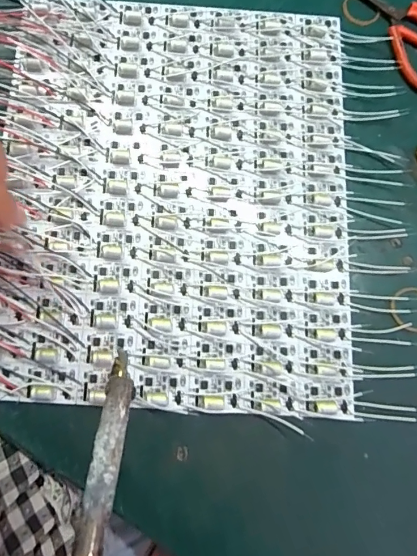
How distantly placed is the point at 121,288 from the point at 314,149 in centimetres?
16.7

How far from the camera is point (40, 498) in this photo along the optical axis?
27.7cm

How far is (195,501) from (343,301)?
0.155 metres

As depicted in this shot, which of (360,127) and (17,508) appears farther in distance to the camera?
(360,127)

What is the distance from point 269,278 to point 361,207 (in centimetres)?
8.3

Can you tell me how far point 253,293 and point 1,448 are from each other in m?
0.189

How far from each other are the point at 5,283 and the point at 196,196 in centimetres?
13.8

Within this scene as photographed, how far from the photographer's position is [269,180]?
0.287 metres

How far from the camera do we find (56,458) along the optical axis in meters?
0.256

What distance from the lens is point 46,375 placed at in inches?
10.19

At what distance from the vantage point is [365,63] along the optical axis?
0.301m

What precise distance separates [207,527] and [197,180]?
215 millimetres

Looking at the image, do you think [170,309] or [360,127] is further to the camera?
[360,127]

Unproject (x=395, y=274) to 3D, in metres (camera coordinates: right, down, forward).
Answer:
(0.123, -0.006, 0.290)

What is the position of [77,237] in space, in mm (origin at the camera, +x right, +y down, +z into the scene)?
(-89, -29, 268)

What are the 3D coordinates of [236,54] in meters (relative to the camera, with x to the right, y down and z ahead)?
(0.020, -0.166, 0.287)

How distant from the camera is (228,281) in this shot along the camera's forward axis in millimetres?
277

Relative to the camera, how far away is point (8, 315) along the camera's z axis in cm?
25.8

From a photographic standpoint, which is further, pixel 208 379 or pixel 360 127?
pixel 360 127

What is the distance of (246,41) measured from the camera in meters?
0.291

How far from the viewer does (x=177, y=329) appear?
27.2cm
